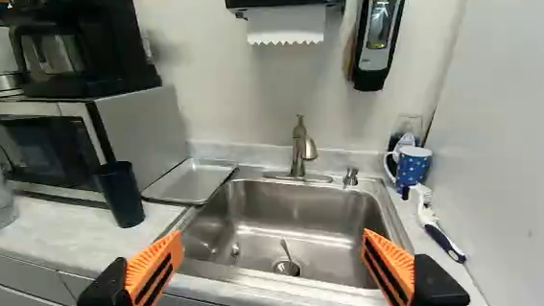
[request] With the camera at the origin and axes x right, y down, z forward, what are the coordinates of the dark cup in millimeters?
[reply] [-372, -8, 551]
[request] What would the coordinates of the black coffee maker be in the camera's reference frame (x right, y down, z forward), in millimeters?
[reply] [-534, -423, 600]
